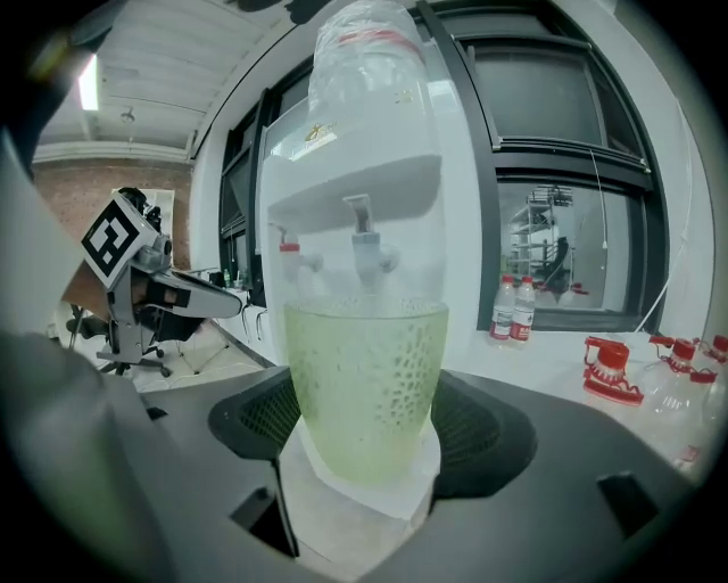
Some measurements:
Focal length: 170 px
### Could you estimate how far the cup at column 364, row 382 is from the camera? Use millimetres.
57 mm

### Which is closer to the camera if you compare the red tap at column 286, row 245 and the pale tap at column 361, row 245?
the pale tap

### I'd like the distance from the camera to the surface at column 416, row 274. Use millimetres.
177 mm

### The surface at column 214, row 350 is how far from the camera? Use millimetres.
1048 mm

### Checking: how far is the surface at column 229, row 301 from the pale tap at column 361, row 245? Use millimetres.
156 mm

